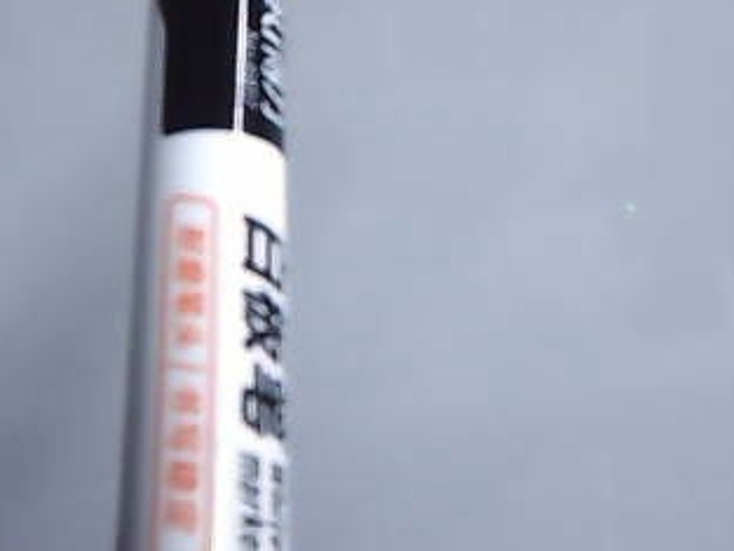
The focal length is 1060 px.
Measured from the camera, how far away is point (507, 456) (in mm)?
344

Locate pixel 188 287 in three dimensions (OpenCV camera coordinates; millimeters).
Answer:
(-16, 1, 93)

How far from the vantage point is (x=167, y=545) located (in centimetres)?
8.5

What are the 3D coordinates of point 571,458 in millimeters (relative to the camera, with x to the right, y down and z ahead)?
(64, 57, 343)

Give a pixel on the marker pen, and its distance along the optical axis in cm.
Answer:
[219, 263], 9.4 cm

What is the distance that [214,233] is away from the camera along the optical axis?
95 mm

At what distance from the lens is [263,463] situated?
0.297 ft

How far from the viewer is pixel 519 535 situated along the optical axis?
34.3cm

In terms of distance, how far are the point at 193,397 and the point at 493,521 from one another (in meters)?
0.269

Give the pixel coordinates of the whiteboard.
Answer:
[676, 263]

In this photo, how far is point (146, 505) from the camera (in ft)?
0.284

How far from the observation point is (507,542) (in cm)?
34.3

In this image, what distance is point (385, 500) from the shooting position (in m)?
0.345
